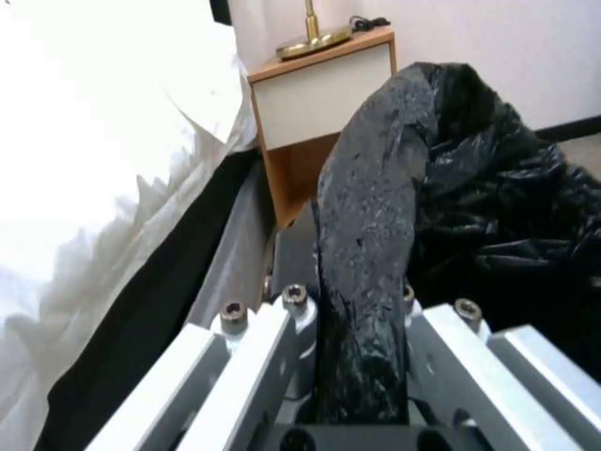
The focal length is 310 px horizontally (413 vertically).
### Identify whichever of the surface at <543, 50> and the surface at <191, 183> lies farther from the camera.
The surface at <543, 50>

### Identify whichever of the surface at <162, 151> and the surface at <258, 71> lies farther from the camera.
The surface at <258, 71>

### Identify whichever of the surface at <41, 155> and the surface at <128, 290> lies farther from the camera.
The surface at <128, 290>

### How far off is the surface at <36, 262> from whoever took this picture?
Around 26.4 cm

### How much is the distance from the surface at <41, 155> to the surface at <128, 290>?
Around 17.1 cm

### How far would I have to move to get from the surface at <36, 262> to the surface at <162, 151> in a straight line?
Around 24.9 cm

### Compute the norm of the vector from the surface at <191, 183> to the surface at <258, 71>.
Around 39.6 cm

